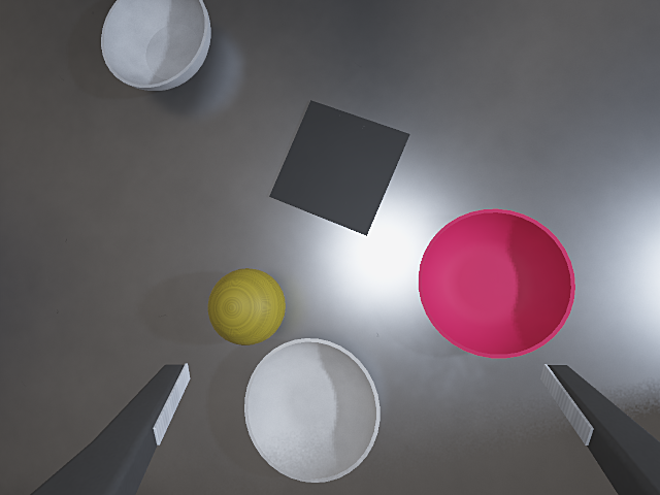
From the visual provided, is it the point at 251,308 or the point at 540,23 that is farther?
the point at 540,23

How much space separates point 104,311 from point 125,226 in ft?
0.30

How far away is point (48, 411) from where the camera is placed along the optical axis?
42.4 cm

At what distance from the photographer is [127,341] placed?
1.366 ft

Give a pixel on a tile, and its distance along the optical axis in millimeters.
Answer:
(339, 166), 393 millimeters

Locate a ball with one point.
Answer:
(246,306)

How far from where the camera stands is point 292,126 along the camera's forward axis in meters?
0.41

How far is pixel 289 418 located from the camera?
37.5 centimetres

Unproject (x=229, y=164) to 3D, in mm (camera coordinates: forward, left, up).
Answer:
(417, 101, 84)

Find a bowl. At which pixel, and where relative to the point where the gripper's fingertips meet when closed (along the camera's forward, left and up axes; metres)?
(496,284), offset (0.231, -0.132, 0.006)

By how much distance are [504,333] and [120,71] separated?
1.449 ft

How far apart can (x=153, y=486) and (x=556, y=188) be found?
461 millimetres

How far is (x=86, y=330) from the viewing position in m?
0.43

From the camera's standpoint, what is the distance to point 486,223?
347mm

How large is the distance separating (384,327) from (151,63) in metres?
0.37

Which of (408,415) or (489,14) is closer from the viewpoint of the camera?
(408,415)

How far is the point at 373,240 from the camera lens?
38.3 cm

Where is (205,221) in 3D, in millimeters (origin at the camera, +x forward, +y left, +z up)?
(415, 125, 26)

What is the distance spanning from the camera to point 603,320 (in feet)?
1.12
